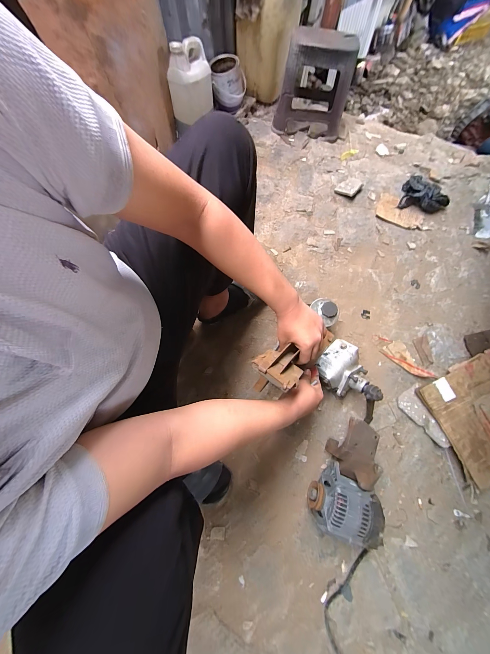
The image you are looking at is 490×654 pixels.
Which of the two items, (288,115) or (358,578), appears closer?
(358,578)

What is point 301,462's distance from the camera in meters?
0.716

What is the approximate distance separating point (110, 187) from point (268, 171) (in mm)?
1035

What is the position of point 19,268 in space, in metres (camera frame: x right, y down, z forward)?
(-0.183, -0.047, 0.190)

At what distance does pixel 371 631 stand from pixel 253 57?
6.792 ft

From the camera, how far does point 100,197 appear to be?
23.9 cm

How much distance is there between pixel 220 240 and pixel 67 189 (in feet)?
0.653

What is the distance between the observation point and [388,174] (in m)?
1.092

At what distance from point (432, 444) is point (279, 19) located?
1.694 metres

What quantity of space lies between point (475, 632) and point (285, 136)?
1.821 m

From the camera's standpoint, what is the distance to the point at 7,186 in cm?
16.4

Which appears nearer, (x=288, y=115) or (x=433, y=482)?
(x=433, y=482)

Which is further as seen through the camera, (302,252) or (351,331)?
(302,252)

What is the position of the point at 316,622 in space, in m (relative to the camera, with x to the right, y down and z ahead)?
(0.182, 0.753, 0.595)

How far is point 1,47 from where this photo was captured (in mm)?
147

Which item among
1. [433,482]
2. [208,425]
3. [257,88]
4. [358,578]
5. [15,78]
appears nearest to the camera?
[15,78]

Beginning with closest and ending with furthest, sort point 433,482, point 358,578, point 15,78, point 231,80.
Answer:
point 15,78 < point 358,578 < point 433,482 < point 231,80

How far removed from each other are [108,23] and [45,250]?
0.953 m

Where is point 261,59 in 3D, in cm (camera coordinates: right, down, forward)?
(7.8, -122.7, 107.3)

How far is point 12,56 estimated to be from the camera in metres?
0.152

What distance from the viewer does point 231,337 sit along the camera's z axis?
83.3 centimetres

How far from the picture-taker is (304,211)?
1.005 metres

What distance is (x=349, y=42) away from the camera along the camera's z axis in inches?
35.64
